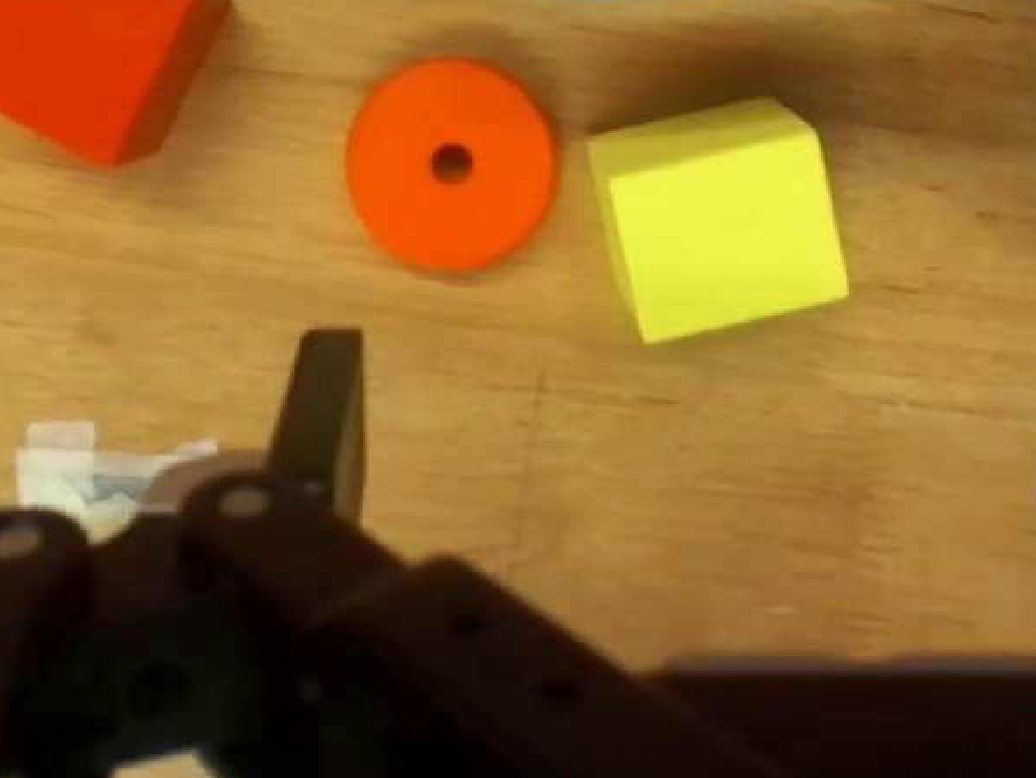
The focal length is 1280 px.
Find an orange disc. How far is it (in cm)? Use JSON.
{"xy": [402, 179], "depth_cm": 22.0}
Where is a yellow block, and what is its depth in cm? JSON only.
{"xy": [727, 231], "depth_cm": 20.3}
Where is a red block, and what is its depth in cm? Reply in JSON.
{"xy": [63, 30], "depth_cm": 19.8}
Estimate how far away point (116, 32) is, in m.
0.20
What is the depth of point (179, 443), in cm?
23.6
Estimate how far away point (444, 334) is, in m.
0.23
